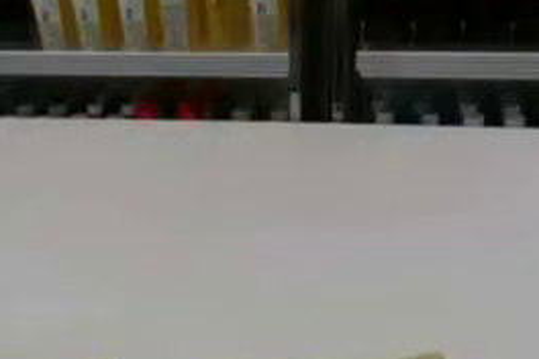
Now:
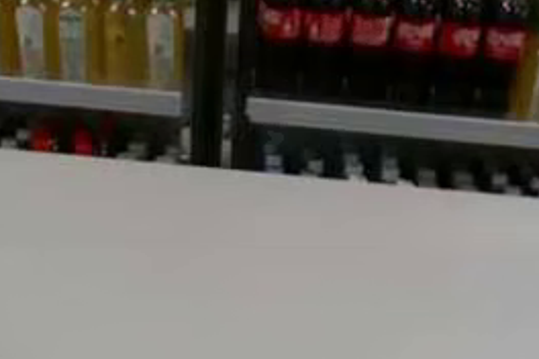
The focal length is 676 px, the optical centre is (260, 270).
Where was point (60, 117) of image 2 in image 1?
[164, 88]
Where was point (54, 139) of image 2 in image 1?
[158, 112]
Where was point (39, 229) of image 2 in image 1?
[164, 200]
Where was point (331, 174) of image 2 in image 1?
[446, 124]
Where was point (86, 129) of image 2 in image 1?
[191, 99]
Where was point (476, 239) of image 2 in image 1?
out of view
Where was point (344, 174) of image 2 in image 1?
[460, 124]
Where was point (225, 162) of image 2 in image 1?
[337, 121]
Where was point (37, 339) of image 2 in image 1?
[175, 317]
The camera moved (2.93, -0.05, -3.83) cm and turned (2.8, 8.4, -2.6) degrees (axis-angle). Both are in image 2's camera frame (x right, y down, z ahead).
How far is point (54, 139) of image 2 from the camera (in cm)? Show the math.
Same point in image 1: (158, 112)
Lens distortion: small
With the camera's turn undone = (158, 112) rotated by (-2.8, -8.4, 2.6) degrees = (62, 135)
Disparity in x = 62 − 54 = 8 px, too small to triangulate
Estimated depth ≈ 121.8 cm
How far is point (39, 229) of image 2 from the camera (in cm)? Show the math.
Same point in image 1: (164, 200)
Lens distortion: small
With the camera's turn undone = (164, 200) rotated by (-2.8, -8.4, 2.6) degrees = (63, 225)
Disparity in x = 63 − 39 = 24 px
Pixels from centre = 63 − 260 = -197 px
Depth = (focal length × move right − pixels from centre × move ahead) ÷ disparity = (676 × 2.93 − (-197) × (-3.83)) ÷ 24 = (1980.68 − 754.51) ÷ 24 = 1226.17 ÷ 24 = 51.1 cm
